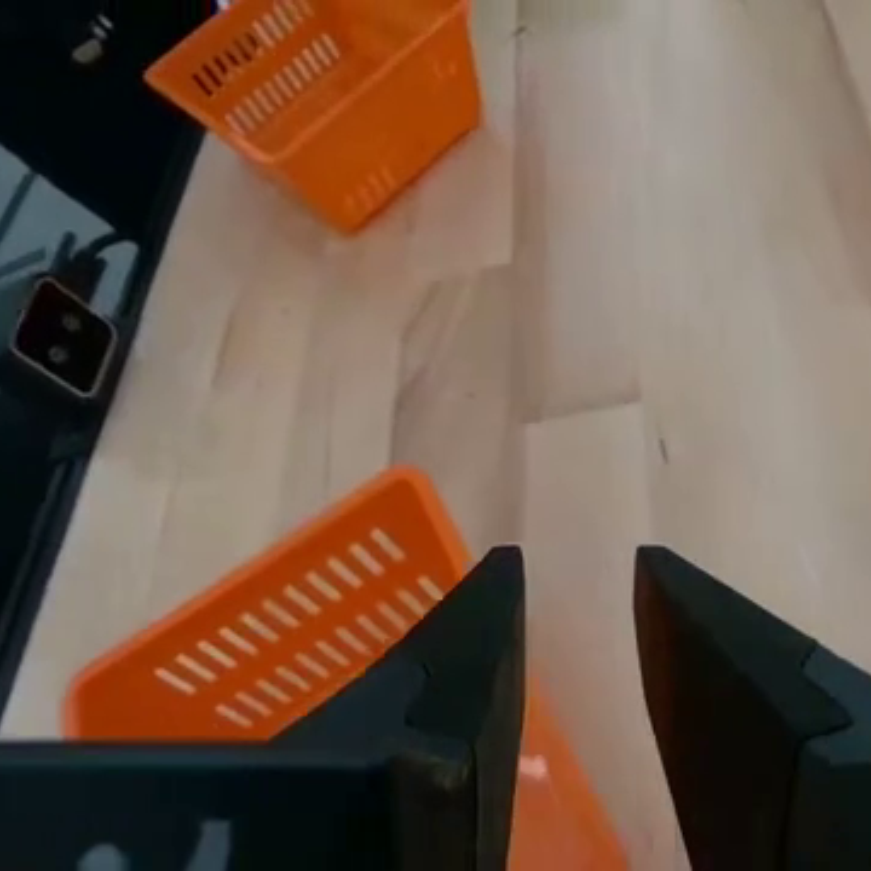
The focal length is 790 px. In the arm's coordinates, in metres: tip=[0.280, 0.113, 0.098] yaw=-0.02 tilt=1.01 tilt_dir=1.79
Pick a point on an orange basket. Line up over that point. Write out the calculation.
Orange basket: pixel (313, 61)
Where the gripper would land: (716, 755)
Offset right in the picture ≈ -0.166 m
Offset up in the picture ≈ 0.375 m
Picture right, in the arm's axes = (cos(yaw), sin(yaw)) = (cos(-0.02), sin(-0.02)) = (1.000, -0.020)
Picture up, in the arm's axes = (-sin(yaw), cos(yaw)) = (0.020, 1.000)
Move = offset right · picture right + offset up · picture up = -0.166 · (1.000, -0.020) + 0.375 · (0.020, 1.000) = (-0.159, 0.378) m
New position = tip + move = (0.280, 0.113) + (-0.159, 0.378) = (0.121, 0.491) m
Length of the move = √((-0.159)² + 0.378²) = 0.410 m
Lined up before the move (within 0.02 m)? 0.410 ≥ 0.02, so no
